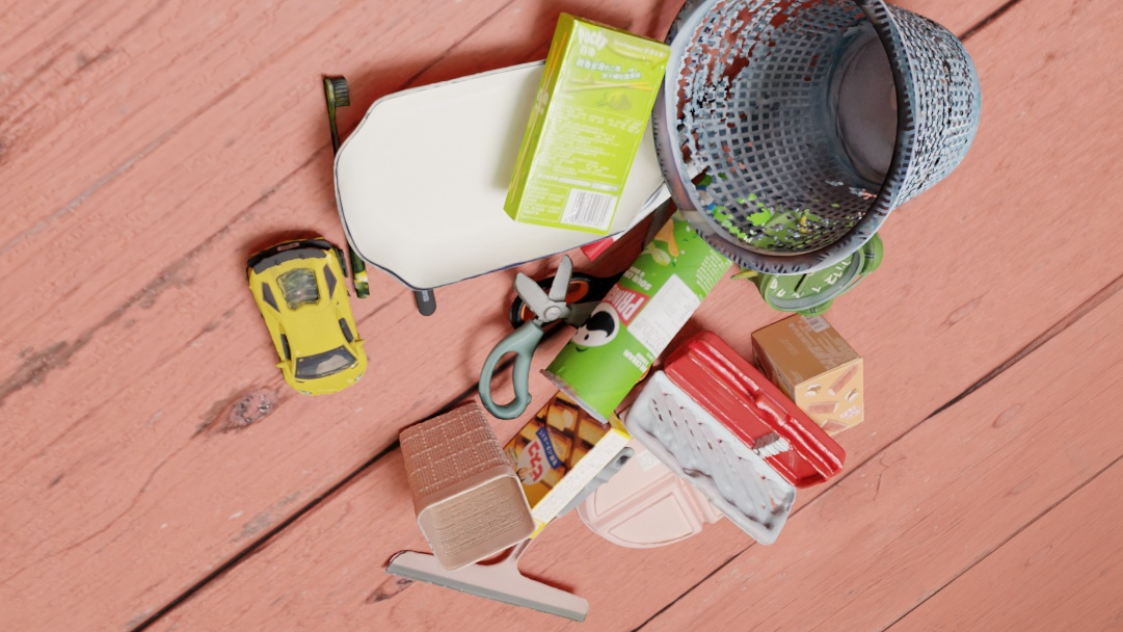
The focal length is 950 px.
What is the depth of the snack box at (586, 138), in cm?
71.5
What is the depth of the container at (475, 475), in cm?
85.5
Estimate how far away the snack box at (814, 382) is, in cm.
98.6
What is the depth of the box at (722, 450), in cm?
92.5
